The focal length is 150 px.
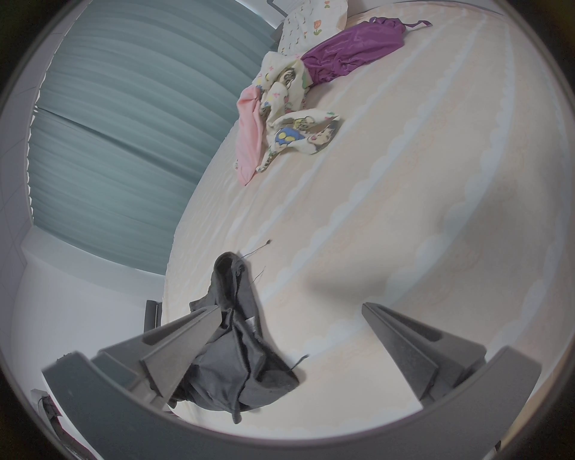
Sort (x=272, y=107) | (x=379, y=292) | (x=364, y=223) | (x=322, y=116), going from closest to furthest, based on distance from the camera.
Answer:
(x=379, y=292) < (x=364, y=223) < (x=322, y=116) < (x=272, y=107)

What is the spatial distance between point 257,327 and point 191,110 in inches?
63.49

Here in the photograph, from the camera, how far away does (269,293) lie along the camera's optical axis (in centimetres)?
17.1

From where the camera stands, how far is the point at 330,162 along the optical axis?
0.168 metres

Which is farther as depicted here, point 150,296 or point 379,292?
point 150,296

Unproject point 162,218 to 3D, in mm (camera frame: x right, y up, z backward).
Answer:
(-1469, 147, -1525)

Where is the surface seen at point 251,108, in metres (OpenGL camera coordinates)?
(-0.060, 0.203, -0.215)

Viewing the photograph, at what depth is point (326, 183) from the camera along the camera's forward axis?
163 mm

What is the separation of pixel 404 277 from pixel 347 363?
7.5cm

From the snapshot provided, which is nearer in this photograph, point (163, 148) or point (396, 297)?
point (396, 297)

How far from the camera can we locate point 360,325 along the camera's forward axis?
9.5cm

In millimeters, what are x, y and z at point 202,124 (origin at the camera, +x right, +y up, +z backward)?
(-751, 939, -1108)

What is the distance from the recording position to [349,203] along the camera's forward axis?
13.6 cm

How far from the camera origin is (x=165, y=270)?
2018mm

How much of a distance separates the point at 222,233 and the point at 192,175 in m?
1.431

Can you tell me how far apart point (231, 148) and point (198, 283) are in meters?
0.567

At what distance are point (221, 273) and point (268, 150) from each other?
0.717 feet

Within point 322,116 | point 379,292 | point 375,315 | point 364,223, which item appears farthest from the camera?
point 322,116

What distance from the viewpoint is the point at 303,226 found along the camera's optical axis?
0.167 metres

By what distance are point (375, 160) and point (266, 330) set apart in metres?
0.210

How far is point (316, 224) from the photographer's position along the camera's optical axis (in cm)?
15.5

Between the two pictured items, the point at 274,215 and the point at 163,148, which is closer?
the point at 274,215

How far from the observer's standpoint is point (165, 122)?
95.3 cm
